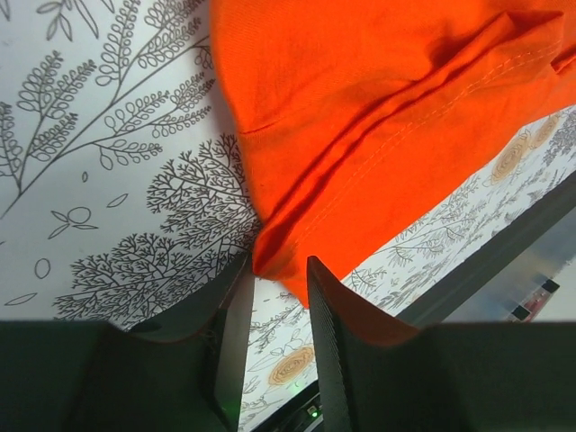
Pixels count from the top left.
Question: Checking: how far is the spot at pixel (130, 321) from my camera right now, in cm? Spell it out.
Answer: Thirteen centimetres.

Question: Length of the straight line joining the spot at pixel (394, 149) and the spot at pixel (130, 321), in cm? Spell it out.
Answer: Thirteen centimetres.

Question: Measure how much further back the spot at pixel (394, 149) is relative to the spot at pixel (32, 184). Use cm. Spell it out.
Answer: Six centimetres.

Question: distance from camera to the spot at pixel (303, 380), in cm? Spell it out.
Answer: Twenty-seven centimetres.

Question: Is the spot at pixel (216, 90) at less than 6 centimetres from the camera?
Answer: No.

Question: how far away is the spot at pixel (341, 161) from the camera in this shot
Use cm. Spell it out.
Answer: Fourteen centimetres.

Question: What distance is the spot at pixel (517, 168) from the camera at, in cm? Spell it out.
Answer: Twenty-eight centimetres.

